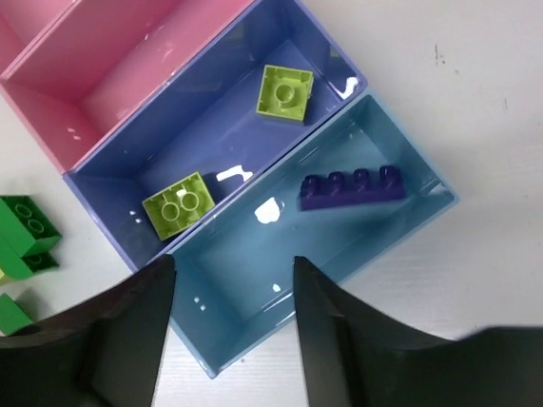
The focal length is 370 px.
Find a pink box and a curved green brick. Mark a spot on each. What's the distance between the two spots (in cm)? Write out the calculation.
Pink box: at (77, 60), depth ≈ 25.5 cm
Curved green brick: at (22, 223), depth ≈ 27.9 cm
Offset in the image plane ≈ 12.5 cm
Depth offset = 27.9 - 25.5 = 2.4 cm
Total distance = sqrt(offset in the image plane^2 + depth offset^2) = sqrt(12.5^2 + 2.4^2) = 12.7 cm
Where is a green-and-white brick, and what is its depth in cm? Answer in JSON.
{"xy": [3, 317], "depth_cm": 28.5}
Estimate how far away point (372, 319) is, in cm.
8.5
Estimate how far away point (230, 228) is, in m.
0.28
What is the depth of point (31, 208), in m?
0.30
